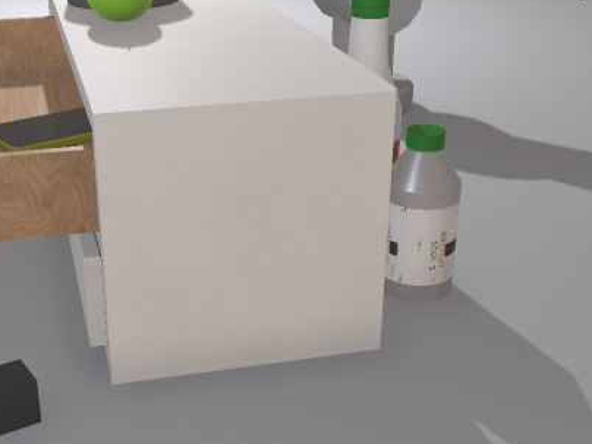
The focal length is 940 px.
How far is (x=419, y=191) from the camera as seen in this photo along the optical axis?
2.409 ft

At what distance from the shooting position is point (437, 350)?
0.70 metres

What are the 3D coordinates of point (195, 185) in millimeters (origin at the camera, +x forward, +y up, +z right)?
(608, 24, -65)

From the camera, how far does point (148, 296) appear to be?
62.9 cm

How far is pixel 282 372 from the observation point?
668 millimetres

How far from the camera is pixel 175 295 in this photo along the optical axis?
63.5 centimetres

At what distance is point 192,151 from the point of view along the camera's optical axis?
23.58 inches

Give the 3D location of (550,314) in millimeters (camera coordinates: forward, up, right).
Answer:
(757, -73, 199)

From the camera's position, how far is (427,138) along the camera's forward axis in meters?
0.73

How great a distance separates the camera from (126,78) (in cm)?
65.0

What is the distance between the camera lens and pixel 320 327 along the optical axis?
2.228ft

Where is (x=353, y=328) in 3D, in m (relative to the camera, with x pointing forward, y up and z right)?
(0.688, -0.078, 0.042)

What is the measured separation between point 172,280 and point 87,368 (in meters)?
0.10
